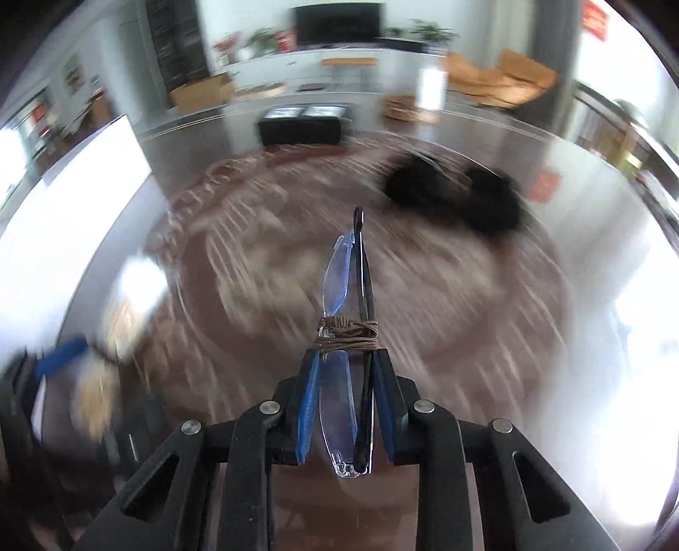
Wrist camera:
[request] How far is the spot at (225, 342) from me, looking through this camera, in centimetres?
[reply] About 13.5 cm
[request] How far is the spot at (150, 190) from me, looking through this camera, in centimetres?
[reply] About 23.4 cm
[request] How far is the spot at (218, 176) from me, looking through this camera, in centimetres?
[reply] About 22.7 cm
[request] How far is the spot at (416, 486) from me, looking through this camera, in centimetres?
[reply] About 9.4 cm
